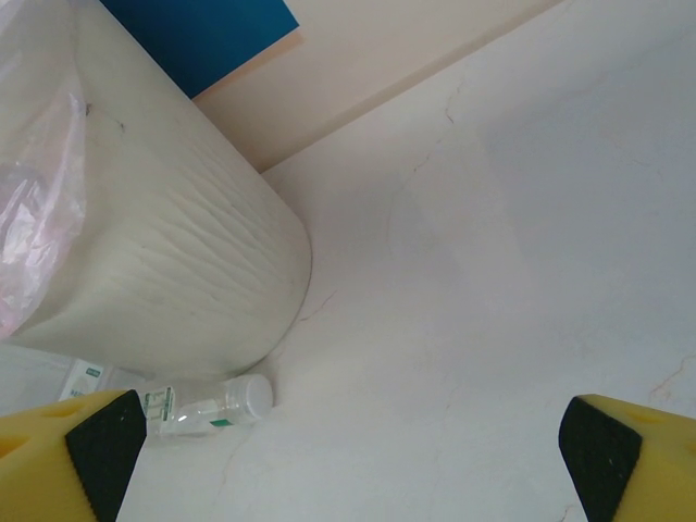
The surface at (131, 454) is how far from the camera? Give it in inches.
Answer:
3.6
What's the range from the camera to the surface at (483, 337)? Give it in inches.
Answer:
12.9
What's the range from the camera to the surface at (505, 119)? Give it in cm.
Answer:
40.7
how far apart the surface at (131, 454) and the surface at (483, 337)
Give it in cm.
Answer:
28.1
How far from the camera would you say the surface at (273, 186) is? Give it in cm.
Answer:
53.3
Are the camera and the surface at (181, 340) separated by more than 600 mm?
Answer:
No
